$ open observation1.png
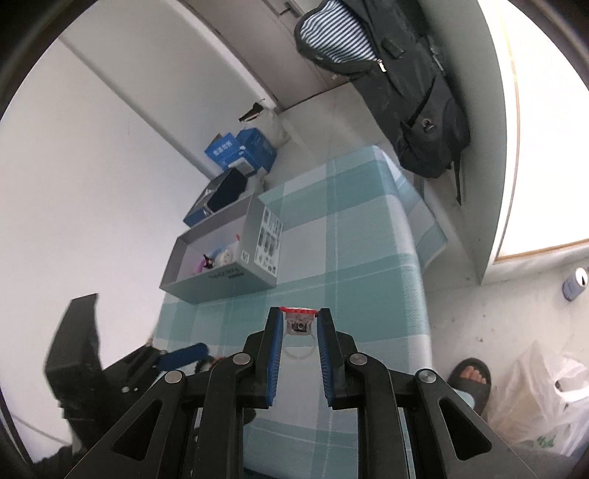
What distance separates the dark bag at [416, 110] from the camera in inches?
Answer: 10.9 in
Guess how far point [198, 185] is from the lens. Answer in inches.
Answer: 49.0 in
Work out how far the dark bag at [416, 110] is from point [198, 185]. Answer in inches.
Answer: 50.4 in
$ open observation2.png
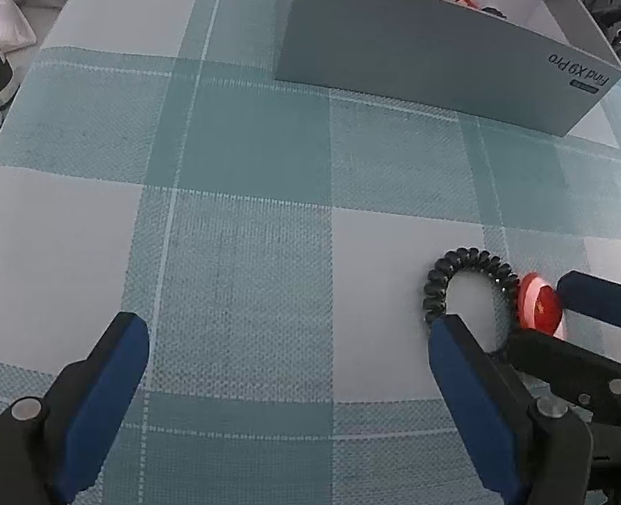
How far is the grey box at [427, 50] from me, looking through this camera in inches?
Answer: 6.6 in
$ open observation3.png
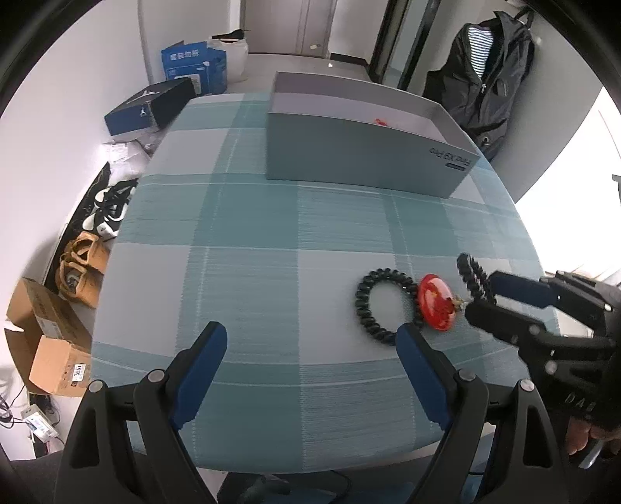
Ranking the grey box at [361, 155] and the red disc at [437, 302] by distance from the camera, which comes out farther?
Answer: the grey box
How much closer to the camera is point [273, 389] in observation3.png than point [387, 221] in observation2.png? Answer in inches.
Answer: 2.1 in
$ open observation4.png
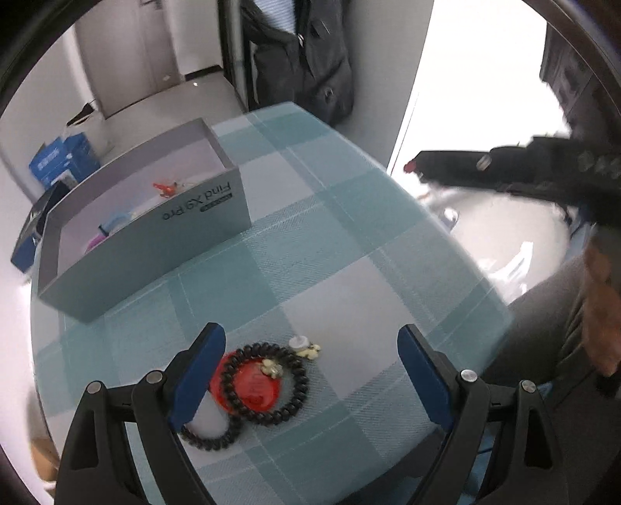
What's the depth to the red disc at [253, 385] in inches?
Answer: 4.9 in
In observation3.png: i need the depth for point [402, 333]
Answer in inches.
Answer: 4.1 in
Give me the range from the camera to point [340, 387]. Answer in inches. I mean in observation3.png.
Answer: 4.9 in
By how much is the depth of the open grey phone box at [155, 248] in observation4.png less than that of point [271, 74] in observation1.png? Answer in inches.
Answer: 64.5 in
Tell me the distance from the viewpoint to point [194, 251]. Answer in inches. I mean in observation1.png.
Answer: 14.2 in
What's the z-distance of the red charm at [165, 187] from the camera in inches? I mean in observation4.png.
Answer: 7.1 in
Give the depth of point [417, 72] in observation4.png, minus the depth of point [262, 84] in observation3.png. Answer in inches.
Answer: -35.5 in
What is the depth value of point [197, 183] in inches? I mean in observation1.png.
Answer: 48.8 in
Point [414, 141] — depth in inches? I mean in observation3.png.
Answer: 5.8 in
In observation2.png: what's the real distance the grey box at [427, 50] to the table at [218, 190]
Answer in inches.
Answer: 4.3 in
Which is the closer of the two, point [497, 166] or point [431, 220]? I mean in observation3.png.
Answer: point [431, 220]
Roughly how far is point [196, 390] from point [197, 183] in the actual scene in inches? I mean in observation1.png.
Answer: 55.3 in
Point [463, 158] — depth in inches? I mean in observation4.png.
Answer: 3.4 in
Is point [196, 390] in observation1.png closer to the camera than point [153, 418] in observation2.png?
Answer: yes
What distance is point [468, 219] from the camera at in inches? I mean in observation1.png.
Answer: 19.0 in
